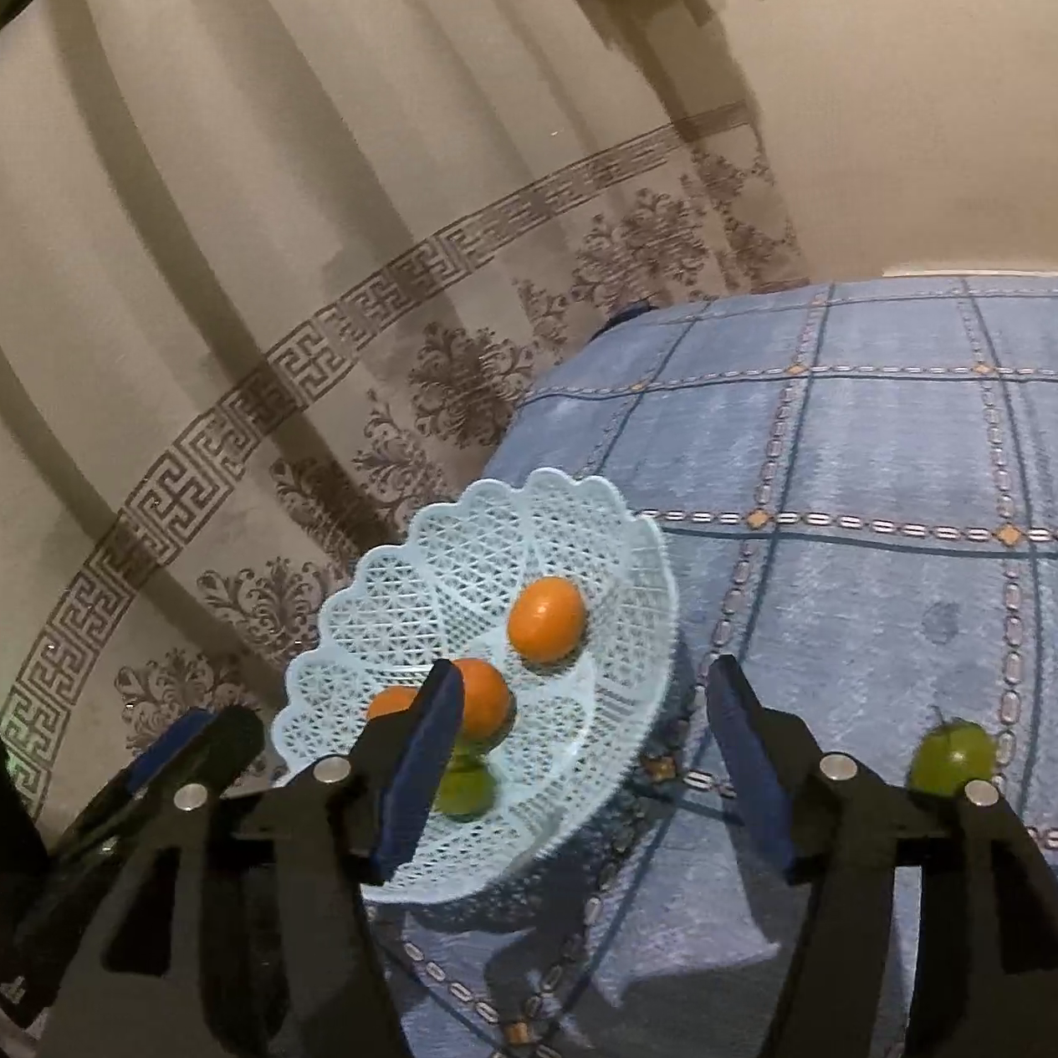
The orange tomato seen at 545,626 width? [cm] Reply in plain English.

A gripper closing on the orange tomato seen at 545,626 needs an opening of about 3.4 cm.

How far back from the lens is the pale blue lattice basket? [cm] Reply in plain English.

Relative to the camera, the pale blue lattice basket sits at a depth of 29.3 cm.

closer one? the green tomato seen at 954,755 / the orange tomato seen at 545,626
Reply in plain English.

Between the green tomato seen at 954,755 and the orange tomato seen at 545,626, the one that comes first in depth is the green tomato.

